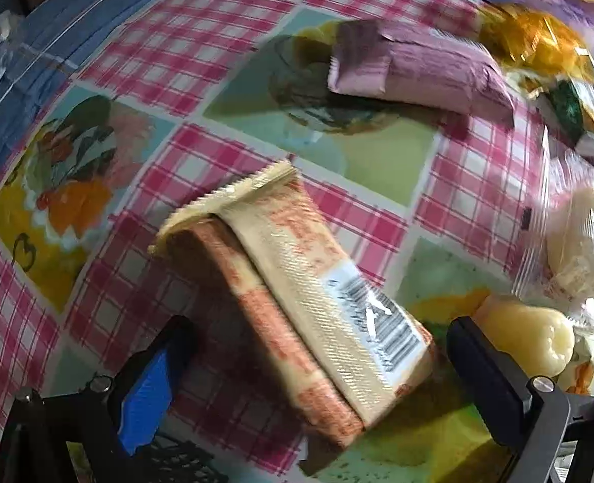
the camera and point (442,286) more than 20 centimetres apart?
Nope
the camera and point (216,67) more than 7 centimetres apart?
Yep
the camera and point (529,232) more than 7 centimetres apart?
Yep
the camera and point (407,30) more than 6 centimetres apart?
Yep
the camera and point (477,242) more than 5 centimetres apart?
Yep
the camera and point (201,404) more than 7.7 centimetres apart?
Yep
